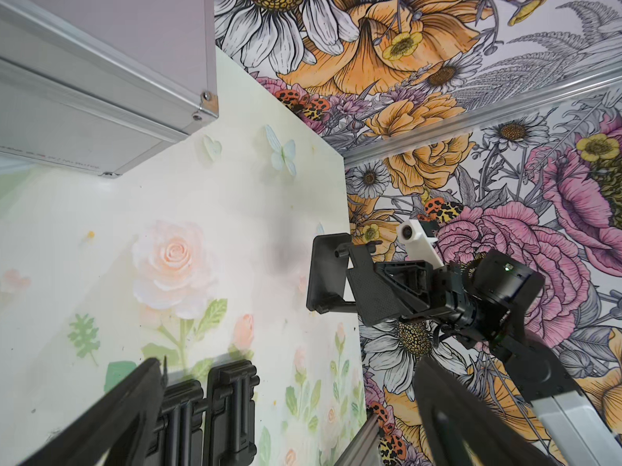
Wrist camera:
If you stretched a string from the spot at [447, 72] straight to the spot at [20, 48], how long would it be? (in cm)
Best guess: 65.0 centimeters.
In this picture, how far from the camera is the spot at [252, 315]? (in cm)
Its depth is about 40.5 centimeters.
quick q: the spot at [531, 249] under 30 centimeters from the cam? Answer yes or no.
No.
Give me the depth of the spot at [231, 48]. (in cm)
Somewhere near 43.4 centimeters.
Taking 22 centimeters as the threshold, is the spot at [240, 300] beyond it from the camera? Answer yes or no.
Yes.
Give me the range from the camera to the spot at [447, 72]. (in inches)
Roughly 21.8 inches.
